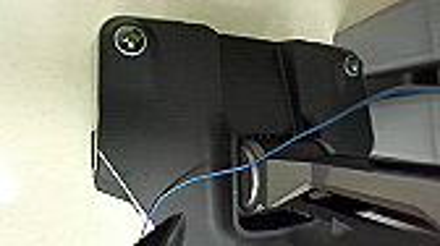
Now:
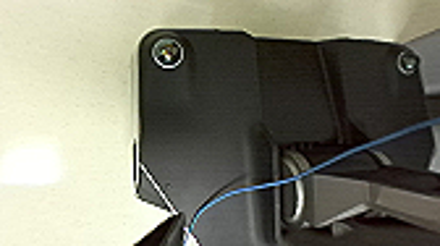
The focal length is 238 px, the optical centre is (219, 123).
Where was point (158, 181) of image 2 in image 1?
[116, 168]
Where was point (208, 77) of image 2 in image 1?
[171, 67]
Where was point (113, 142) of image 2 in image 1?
[69, 134]
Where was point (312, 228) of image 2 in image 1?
[267, 213]
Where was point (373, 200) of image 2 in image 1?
[315, 179]
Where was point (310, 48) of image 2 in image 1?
[269, 47]
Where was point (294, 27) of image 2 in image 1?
[257, 28]
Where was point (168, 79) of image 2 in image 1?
[130, 67]
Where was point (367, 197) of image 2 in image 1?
[311, 177]
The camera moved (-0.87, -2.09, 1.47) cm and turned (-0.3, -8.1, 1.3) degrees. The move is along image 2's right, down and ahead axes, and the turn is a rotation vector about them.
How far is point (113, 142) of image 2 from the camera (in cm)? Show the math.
Match in image 1: (69, 134)
Lens distortion: small
Without the rotation = (69, 134) rotated by (0.3, 8.1, -1.3) degrees = (113, 135)
Shift in y = 135 − 142 = -7 px, too small to triangulate
Estimated depth ≈ 67.5 cm
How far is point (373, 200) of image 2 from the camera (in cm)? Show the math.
Match in image 1: (315, 179)
Lens distortion: small
Without the rotation = (315, 179) rotated by (0.3, 8.1, -1.3) degrees = (358, 179)
Shift in y = 179 − 200 = -21 px
Pixels from centre = 179 − 123 = 56 px
Depth = (focal length × move down − pixels from centre × move ahead) / shift = (238 × (-2.09) − 56 × 1.47) / (-21) = (-497.42 − 82.32) / (-21) = -579.74 / (-21) = 27.6 cm
